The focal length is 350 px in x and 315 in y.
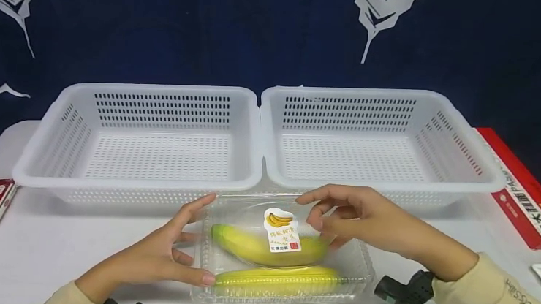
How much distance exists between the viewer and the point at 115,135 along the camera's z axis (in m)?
0.656

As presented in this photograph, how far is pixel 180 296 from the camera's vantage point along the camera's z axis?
1.499ft

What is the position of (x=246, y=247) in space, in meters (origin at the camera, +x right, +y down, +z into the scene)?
(-0.034, 0.148, 0.479)

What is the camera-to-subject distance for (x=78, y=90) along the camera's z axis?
23.76 inches

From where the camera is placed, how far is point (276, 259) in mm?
479

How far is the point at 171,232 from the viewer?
1.363ft

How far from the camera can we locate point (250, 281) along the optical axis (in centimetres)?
39.6

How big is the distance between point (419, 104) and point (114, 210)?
0.593 metres

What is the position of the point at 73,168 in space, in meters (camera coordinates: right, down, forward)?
(-0.341, 0.031, 0.575)

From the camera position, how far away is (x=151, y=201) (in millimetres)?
537

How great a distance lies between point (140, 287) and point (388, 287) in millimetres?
313

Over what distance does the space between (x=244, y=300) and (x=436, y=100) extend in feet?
1.740

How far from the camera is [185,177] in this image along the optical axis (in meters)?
0.606

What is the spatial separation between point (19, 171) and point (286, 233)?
37.5 centimetres

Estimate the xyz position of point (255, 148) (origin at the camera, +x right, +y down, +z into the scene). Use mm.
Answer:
(-24, -6, 534)

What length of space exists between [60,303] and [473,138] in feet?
2.112

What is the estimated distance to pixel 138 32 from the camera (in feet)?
1.845

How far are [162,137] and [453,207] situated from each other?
535 mm
